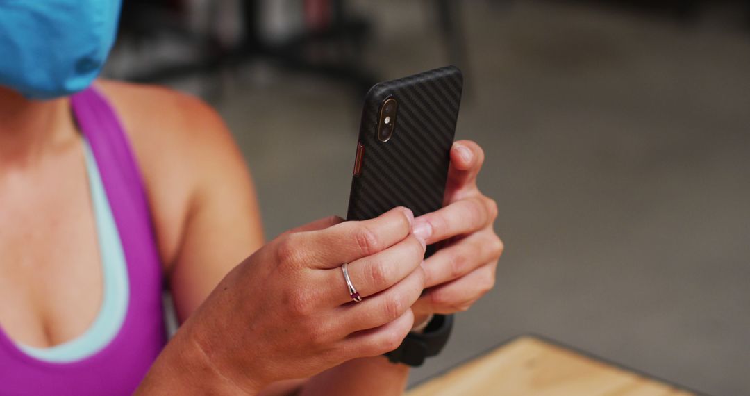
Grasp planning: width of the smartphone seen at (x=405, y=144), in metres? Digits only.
0.061
